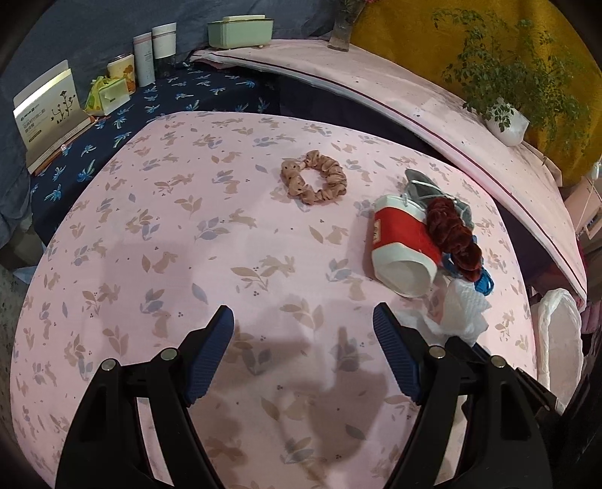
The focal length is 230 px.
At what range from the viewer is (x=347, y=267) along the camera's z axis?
0.665ft

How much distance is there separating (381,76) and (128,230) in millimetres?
725

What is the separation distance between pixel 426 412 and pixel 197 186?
0.269 meters

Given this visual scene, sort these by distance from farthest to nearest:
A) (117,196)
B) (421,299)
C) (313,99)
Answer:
(313,99) → (117,196) → (421,299)

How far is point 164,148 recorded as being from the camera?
27.7 cm

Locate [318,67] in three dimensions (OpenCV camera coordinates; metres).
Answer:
(0.039, -0.405, 0.417)

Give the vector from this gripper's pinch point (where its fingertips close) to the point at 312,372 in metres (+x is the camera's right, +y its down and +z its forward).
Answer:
(0.008, 0.060, 0.020)

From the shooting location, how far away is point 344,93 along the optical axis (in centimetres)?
40.3

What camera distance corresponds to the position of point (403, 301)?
19.1 cm

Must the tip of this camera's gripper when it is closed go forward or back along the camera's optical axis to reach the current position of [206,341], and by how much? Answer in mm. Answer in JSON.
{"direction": "back", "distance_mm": 49}

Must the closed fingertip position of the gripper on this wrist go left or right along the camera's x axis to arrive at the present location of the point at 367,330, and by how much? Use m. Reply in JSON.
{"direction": "right", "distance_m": 0.053}

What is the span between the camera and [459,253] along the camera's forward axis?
169 millimetres

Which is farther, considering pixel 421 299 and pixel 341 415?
pixel 421 299

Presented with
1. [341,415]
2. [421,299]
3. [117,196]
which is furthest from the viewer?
[117,196]

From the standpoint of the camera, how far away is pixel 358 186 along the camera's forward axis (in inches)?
10.41

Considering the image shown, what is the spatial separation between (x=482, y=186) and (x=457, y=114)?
0.325 meters

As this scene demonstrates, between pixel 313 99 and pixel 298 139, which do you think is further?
pixel 313 99

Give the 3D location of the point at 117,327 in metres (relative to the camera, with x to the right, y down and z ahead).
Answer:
(-0.156, 0.071, 0.141)

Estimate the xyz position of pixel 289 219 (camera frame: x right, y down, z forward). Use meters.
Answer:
(-0.011, -0.024, 0.222)

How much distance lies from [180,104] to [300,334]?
1.724ft

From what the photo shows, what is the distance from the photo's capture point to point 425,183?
9.20 inches

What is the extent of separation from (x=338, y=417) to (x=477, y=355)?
0.112 meters

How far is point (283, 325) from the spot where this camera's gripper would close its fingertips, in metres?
0.048

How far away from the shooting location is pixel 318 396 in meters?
0.142

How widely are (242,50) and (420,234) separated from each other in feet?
2.339

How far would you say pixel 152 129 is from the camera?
309 millimetres

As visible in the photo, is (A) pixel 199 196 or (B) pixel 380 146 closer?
(A) pixel 199 196
